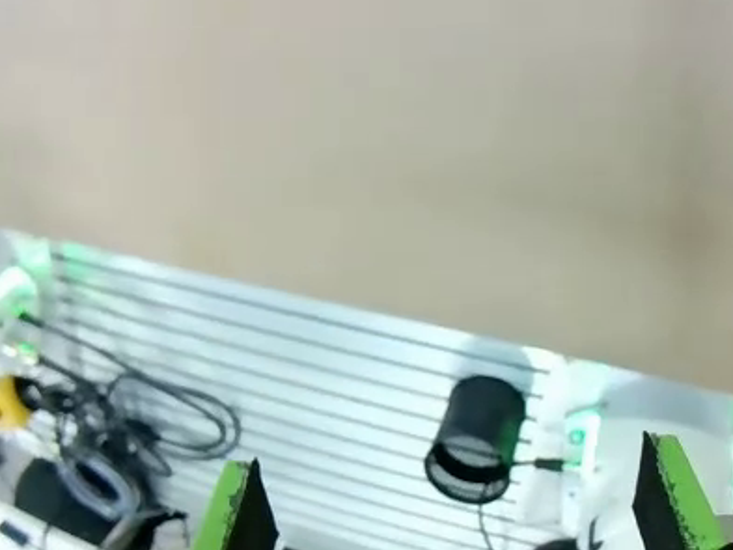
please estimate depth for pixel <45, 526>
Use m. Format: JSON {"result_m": 0.884}
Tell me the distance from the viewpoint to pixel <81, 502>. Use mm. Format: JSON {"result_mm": 894}
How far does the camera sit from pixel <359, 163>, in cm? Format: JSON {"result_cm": 42.4}
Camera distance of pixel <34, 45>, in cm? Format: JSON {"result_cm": 46.5}
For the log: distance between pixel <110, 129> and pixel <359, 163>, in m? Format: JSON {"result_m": 0.198}
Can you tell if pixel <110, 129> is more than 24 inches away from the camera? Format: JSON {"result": false}
